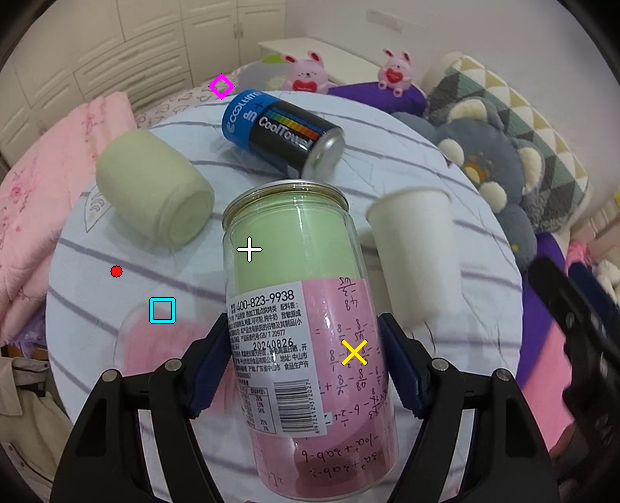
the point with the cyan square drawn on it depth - 16 cm
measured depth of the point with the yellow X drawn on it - 7 cm
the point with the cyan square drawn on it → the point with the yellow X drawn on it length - 16 cm
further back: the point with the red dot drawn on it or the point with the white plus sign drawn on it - the point with the red dot drawn on it
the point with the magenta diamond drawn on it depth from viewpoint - 103 cm
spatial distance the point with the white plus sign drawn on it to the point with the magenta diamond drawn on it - 140 cm
